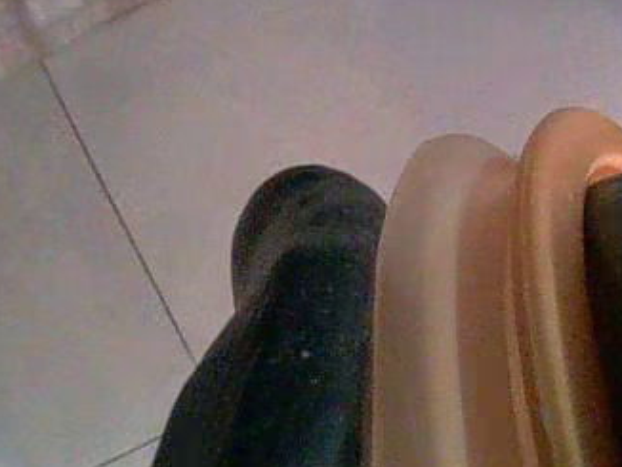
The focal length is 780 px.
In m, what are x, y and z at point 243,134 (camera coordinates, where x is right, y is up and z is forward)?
(-0.052, 0.080, 0.626)

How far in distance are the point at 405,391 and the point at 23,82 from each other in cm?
61.6

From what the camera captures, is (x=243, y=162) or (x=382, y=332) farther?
(x=243, y=162)

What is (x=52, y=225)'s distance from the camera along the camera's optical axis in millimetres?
640

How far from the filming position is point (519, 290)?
0.074 meters

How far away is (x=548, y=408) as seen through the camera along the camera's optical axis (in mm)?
66

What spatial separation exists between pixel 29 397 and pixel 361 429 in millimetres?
640

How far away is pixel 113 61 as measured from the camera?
623 millimetres

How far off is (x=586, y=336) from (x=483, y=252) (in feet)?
0.046

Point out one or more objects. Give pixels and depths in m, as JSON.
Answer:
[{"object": "round orange plastic lid", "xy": [529, 347], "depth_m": 0.070}]

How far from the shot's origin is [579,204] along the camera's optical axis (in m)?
0.083

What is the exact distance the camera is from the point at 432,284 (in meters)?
0.076

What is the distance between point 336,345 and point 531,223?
0.083 ft

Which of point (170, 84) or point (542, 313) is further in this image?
point (170, 84)

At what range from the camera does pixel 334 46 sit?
614mm

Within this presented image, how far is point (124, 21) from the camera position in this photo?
0.618 m

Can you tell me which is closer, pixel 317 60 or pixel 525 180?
pixel 525 180

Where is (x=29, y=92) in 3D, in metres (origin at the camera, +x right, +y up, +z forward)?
(-0.215, 0.111, 0.628)
